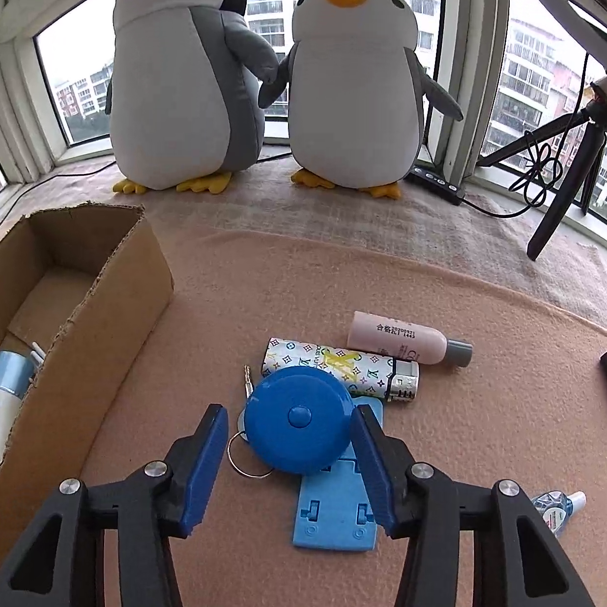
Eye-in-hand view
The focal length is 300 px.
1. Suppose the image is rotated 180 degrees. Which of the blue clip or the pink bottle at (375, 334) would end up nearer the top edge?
the blue clip
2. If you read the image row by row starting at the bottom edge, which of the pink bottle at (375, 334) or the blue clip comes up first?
the blue clip
